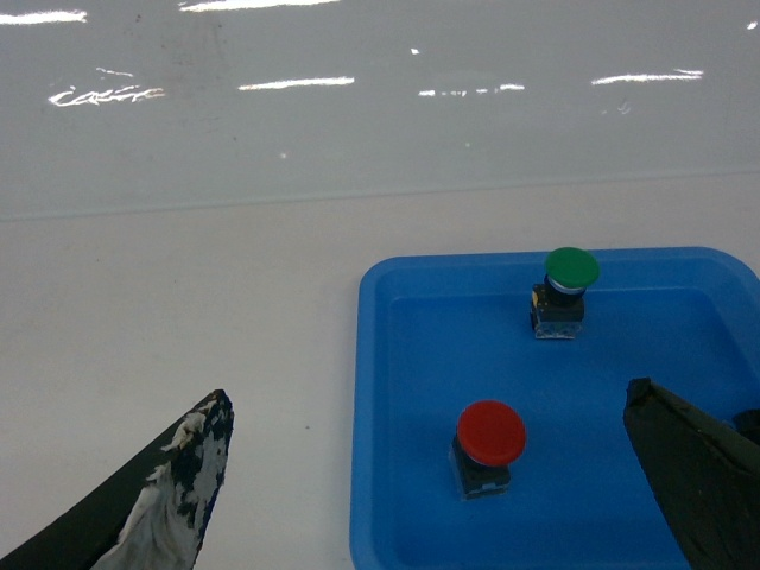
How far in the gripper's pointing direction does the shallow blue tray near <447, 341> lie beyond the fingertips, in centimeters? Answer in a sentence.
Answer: The forward distance from the fingertips along the gripper's pointing direction to the shallow blue tray near <447, 341> is 24.6 cm.
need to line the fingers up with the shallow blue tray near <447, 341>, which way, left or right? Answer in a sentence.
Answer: Relative to my fingers, the shallow blue tray near <447, 341> is on my right.
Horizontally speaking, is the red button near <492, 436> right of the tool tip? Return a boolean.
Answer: True
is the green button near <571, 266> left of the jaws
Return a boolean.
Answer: False
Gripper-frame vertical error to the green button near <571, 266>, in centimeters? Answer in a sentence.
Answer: In the gripper frame, the vertical correction needed to align with the green button near <571, 266> is 8.3 cm down.
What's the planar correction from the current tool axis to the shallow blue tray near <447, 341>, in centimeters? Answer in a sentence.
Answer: Aligning the claw with the shallow blue tray near <447, 341> in the tool frame takes 4.0 cm to the right and 16.0 cm down.
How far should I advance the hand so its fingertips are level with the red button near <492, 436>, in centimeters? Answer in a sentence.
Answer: For the fingertips to be even with the red button near <492, 436>, the arm must advance 11.3 cm.
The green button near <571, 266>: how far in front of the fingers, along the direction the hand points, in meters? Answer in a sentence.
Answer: The axial distance from the jaws to the green button near <571, 266> is 0.230 m.
